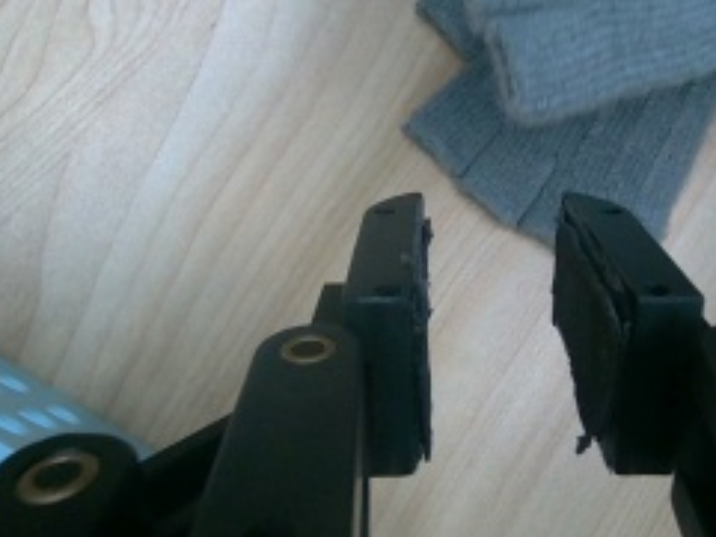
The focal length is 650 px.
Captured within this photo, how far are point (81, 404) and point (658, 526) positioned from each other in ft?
0.60

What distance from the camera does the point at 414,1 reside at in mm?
219

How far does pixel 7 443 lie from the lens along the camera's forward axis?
12.1 cm

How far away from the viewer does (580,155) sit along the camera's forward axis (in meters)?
0.21

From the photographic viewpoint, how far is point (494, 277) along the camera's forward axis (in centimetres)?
20.7

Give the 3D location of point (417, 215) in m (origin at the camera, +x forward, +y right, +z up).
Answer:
(0.109, 0.010, 0.009)

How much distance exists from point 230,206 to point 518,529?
135mm

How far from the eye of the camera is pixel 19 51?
211 mm

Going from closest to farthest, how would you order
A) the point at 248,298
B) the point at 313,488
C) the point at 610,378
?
the point at 313,488 → the point at 610,378 → the point at 248,298

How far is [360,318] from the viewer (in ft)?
0.27

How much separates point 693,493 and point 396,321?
42 millimetres

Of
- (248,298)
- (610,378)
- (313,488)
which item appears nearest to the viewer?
(313,488)

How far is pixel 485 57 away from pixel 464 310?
0.09 metres

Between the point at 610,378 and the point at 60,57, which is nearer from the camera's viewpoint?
the point at 610,378

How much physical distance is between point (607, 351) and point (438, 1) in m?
0.17

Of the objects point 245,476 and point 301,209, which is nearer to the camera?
point 245,476

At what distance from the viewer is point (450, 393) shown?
202 mm

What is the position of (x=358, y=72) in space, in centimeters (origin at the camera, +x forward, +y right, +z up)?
(21.5, 0.1, 6.5)

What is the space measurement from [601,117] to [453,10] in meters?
0.06

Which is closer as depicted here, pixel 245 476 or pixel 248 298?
pixel 245 476

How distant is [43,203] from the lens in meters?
0.21

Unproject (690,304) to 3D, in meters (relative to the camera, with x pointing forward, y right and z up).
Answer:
(0.074, 0.041, -0.004)

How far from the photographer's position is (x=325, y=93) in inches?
8.40
